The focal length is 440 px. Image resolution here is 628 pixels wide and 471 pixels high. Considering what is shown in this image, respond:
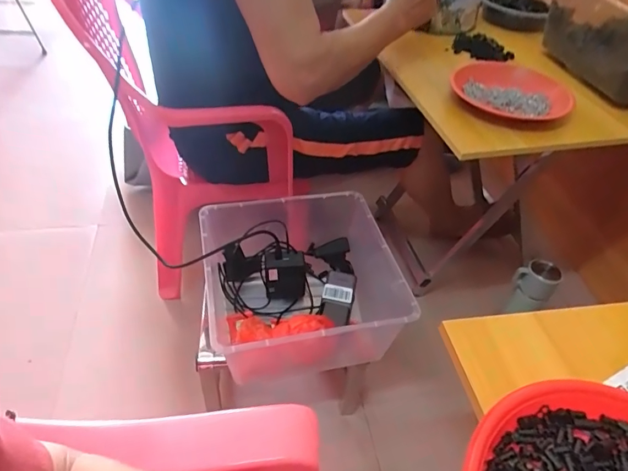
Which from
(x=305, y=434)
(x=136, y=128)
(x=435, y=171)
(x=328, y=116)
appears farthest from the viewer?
(x=435, y=171)

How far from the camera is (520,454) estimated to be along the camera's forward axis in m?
0.357

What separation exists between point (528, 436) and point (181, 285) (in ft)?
2.876

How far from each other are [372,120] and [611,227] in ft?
2.222

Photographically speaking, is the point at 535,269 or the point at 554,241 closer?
the point at 535,269

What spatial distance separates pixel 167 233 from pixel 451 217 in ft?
2.665

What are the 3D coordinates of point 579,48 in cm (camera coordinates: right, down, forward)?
(52.9, -37.3, 88.3)

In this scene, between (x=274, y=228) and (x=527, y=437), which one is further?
(x=274, y=228)

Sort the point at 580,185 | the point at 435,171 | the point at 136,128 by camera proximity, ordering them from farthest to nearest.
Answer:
the point at 435,171, the point at 580,185, the point at 136,128

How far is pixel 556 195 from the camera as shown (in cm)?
105.0

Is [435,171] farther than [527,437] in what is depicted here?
Yes

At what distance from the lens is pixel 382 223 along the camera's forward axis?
1415 mm

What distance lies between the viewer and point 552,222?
3.640ft

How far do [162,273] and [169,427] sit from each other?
0.763m

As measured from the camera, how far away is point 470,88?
0.793 metres

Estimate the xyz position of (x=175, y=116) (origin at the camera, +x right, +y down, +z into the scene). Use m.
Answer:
(-0.231, -0.198, 0.739)

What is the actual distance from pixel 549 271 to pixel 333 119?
54.4 cm

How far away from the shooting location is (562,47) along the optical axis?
0.933m

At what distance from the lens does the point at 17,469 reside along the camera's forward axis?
9.70 inches

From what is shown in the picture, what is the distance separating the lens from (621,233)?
1.094 m

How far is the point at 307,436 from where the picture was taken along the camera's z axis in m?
0.355

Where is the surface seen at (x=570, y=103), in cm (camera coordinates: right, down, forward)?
(42.9, -22.1, 74.2)

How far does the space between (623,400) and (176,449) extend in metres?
0.381
